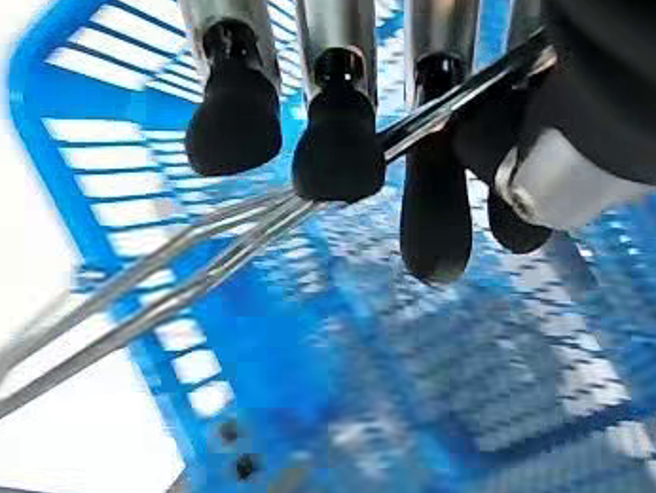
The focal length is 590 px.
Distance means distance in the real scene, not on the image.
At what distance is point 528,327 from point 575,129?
378mm

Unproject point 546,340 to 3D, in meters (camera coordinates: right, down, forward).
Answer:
(0.160, 0.068, 0.431)

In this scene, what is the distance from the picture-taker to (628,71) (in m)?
0.066

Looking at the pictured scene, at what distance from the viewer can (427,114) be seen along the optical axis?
123 millimetres

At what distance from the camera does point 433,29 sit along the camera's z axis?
12.5cm

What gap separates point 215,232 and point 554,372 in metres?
0.300

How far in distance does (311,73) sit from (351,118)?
2.2cm

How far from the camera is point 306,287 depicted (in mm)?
431

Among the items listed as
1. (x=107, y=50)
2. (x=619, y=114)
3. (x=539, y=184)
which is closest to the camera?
(x=619, y=114)

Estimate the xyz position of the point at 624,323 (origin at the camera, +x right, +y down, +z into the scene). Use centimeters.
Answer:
(19.9, 5.1, 39.6)

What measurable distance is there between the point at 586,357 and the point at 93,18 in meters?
0.385

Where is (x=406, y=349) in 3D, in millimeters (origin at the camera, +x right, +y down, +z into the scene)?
(57, 75, 431)

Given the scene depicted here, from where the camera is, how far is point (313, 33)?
0.127 m

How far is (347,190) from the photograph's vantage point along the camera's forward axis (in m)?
0.112

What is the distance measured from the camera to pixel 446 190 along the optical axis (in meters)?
0.127

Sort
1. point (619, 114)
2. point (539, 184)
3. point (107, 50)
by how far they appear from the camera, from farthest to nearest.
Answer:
point (107, 50) → point (539, 184) → point (619, 114)

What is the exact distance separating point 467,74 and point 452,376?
326 millimetres

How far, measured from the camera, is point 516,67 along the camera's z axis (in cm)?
11.6

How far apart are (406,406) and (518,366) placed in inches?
3.42

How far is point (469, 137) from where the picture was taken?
0.398 feet

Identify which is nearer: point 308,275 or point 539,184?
point 539,184

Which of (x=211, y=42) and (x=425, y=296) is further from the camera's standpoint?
(x=425, y=296)
